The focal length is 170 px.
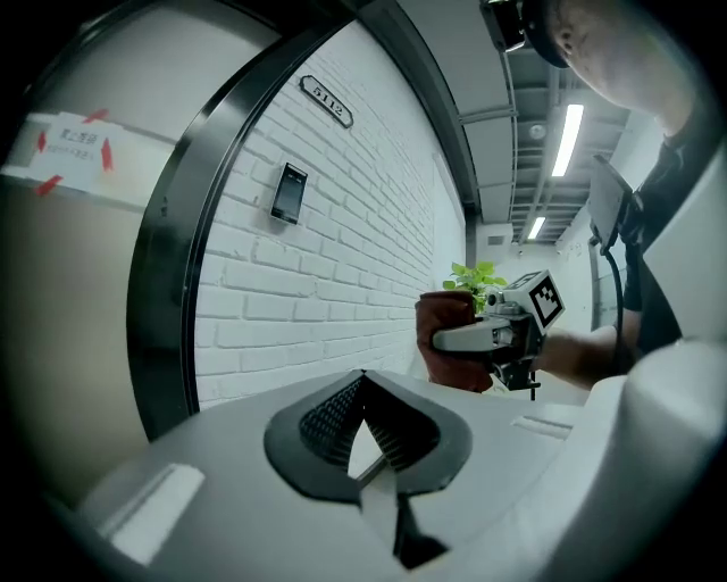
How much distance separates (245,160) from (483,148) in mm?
2677

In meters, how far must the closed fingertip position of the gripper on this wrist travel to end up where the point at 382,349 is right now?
0.747

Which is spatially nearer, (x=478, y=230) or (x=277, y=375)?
(x=277, y=375)

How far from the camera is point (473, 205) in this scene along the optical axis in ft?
10.909

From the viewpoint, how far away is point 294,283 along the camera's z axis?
0.439m

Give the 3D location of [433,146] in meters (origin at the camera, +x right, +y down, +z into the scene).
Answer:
(0.805, -1.662, 1.561)

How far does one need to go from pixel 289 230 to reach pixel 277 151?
0.221 m

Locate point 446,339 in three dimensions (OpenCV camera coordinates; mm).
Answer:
(101, 60, 192)

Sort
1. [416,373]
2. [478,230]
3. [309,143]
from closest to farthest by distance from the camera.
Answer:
1. [309,143]
2. [416,373]
3. [478,230]

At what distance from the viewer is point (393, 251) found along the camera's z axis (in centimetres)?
84.3

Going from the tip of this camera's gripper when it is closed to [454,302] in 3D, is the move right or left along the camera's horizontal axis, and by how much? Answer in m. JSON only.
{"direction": "right", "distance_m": 0.104}

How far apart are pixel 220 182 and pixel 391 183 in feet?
2.542

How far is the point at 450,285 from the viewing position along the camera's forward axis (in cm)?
137.5

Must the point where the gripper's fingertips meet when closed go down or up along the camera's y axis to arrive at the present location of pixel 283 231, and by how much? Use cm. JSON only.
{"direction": "up", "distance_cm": 20.2}

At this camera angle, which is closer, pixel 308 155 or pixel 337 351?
pixel 308 155

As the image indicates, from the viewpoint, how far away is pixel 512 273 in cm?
342.4

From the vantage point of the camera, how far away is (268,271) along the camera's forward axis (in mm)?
382

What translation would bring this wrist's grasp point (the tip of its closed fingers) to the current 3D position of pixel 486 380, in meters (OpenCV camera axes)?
(0.148, 0.062, 0.066)

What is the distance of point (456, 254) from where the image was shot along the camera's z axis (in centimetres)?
237.9

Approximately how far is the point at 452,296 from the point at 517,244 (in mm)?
5160

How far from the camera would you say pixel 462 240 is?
120.55 inches

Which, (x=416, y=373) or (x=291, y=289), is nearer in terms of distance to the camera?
(x=291, y=289)

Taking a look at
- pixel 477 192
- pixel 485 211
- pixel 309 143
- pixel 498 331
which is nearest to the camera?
pixel 498 331

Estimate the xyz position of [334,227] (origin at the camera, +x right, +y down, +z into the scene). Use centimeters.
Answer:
(-9.5, -20.1, 53.5)

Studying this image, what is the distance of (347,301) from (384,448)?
0.528 m

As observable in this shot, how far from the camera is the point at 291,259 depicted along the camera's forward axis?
1.398 ft

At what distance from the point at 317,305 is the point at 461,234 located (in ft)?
11.035
